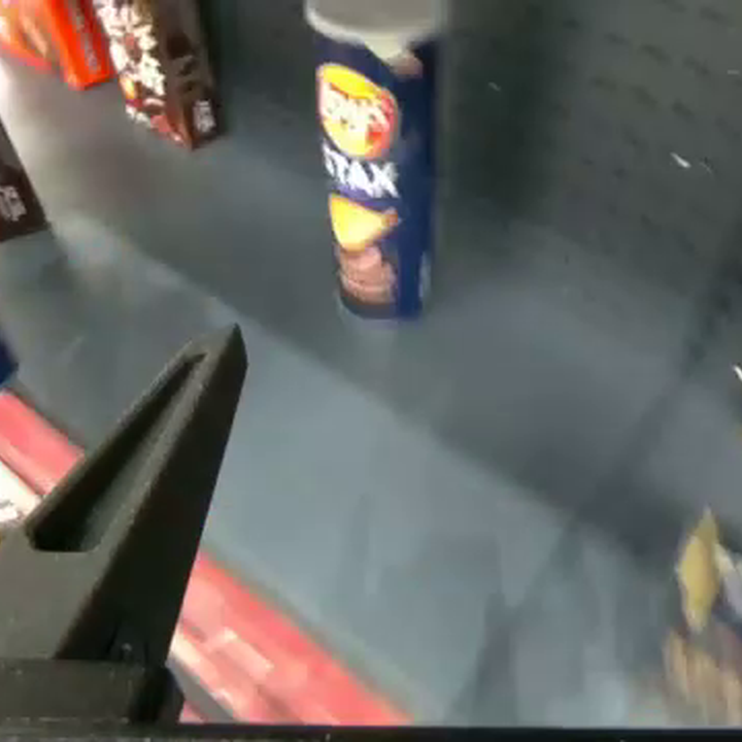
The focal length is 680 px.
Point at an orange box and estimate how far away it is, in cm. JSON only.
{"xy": [44, 29], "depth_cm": 60.6}
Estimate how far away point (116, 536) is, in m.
0.077
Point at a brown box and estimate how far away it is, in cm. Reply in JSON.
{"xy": [155, 29], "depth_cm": 51.9}
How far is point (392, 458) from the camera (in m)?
0.404
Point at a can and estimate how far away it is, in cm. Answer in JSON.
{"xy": [378, 34], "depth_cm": 31.5}
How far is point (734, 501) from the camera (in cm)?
39.8
